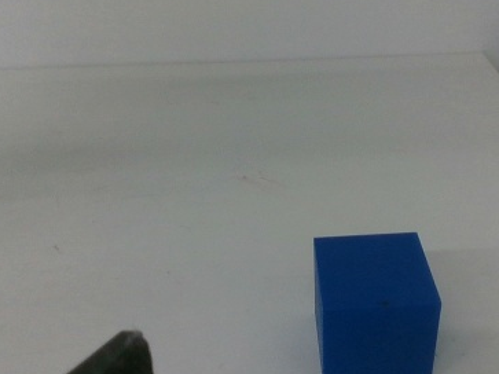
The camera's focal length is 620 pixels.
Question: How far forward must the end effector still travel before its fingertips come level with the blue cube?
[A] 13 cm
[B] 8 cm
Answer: A

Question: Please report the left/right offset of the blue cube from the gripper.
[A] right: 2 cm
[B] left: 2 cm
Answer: A

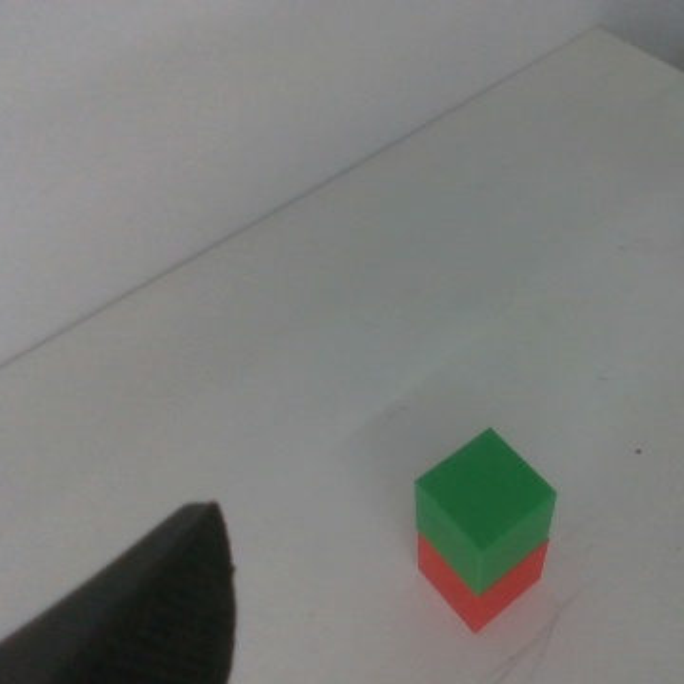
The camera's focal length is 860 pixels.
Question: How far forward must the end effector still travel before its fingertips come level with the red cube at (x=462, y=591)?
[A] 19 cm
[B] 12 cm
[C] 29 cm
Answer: C

